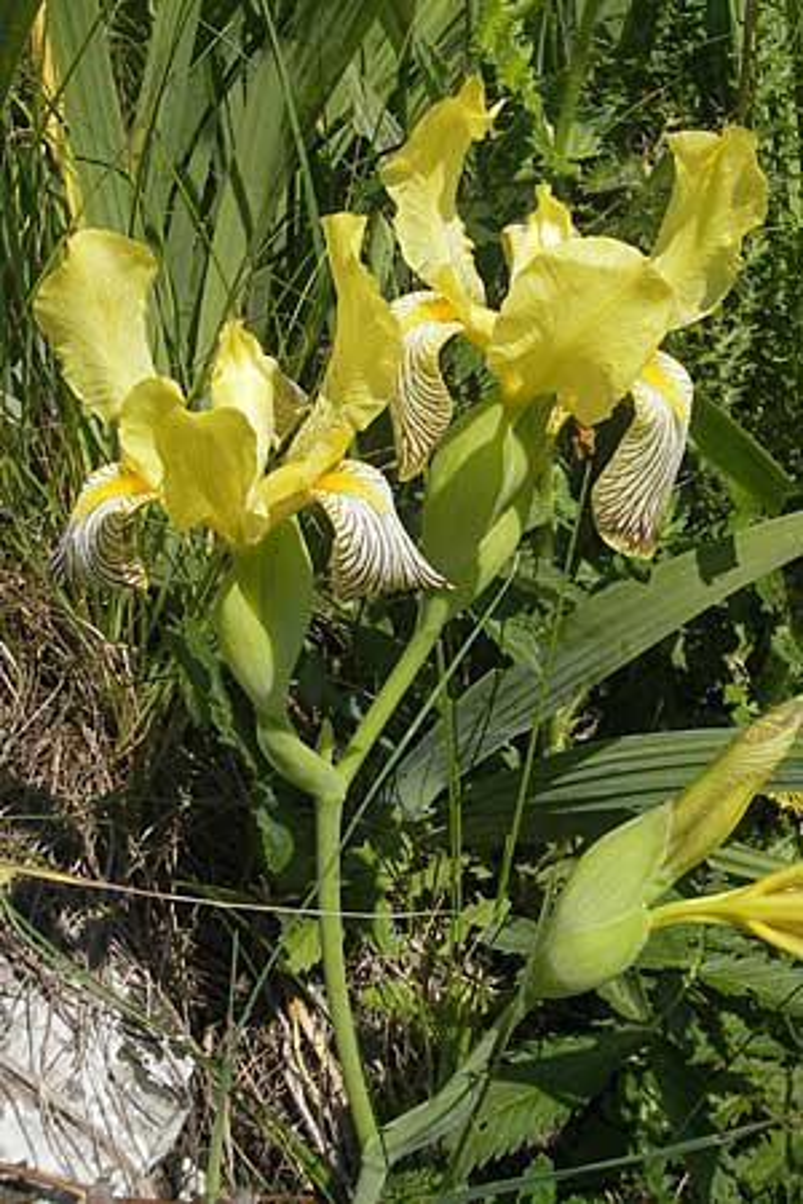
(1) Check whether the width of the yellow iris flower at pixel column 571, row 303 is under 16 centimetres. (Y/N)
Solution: Y
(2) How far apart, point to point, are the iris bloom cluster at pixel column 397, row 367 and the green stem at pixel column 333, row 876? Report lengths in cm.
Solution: 10.1 centimetres
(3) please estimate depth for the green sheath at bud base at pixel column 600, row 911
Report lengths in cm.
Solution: 55.4 centimetres
